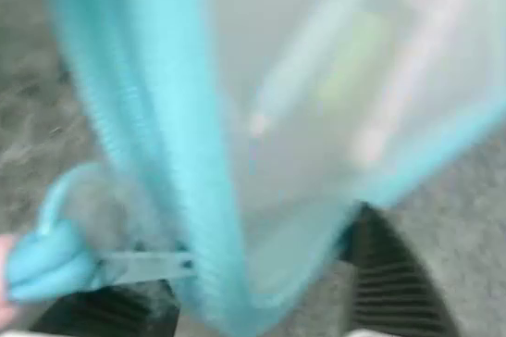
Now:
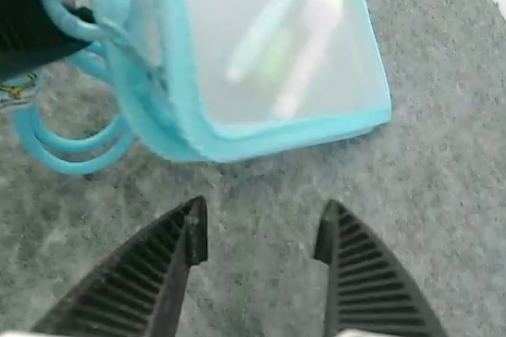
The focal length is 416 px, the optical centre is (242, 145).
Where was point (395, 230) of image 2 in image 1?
[443, 180]
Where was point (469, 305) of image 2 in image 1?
out of view
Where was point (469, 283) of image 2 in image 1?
out of view
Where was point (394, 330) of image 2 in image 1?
on the gripper
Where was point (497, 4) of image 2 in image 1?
out of view
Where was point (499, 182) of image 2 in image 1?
out of view
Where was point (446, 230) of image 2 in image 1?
out of view
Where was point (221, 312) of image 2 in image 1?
hidden
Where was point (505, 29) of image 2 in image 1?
out of view
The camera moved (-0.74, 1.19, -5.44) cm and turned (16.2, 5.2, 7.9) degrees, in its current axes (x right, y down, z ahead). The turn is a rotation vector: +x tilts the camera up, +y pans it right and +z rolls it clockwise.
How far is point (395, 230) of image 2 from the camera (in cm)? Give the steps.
Same point in image 1: (443, 180)
Lens distortion: small
Corrected for the turn = (443, 180) rotated by (-16.2, -5.2, -7.9) degrees = (419, 274)
Shift in y = 274 − 230 = 44 px
Pixels from centre = 274 − 145 = 129 px
Depth = (focal length × move down − pixels from centre × move ahead) / shift = (416 × 1.19 − 129 × (-5.44)) / 44 = (495.04 − (-701.76)) / 44 = 1196.8 / 44 = 27.2 cm
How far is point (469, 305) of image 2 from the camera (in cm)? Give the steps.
Same point in image 1: out of view, so can't triangulate
Depth ≈ 28.3 cm
